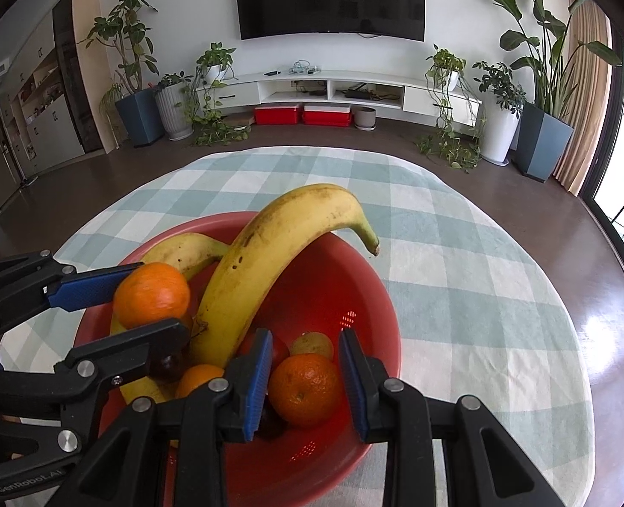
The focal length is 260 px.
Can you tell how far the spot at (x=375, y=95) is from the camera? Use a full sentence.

The distance between the lens and the spot at (x=375, y=95) is 159.5 centimetres.

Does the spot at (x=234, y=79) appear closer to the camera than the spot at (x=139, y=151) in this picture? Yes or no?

Yes

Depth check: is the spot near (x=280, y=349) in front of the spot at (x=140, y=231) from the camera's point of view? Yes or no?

Yes

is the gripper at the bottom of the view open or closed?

it's open

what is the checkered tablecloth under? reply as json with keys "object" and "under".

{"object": "checkered tablecloth", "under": "red bowl"}

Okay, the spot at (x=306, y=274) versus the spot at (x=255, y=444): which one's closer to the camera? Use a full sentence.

Between the spot at (x=306, y=274) and the spot at (x=255, y=444), the one more in the foreground is the spot at (x=255, y=444).

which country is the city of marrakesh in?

morocco

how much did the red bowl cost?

i can't tell the bowl's price from a photo.

